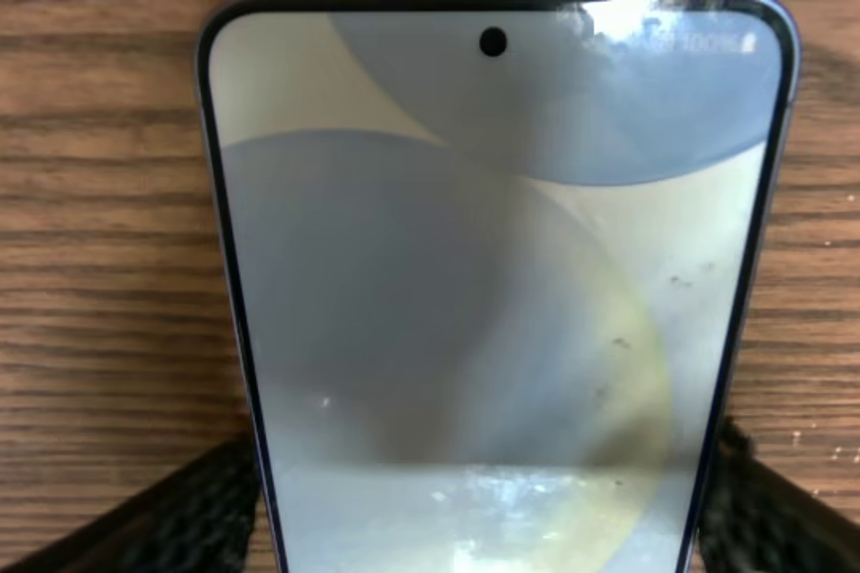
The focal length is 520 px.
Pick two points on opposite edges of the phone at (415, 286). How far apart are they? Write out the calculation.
True size ≈ 7.6 cm
Edge pixels: (230, 286), (749, 286)
Size in the image = 749 - 230 = 519 px
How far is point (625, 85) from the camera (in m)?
0.064
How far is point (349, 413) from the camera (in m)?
0.082
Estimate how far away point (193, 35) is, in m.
0.070
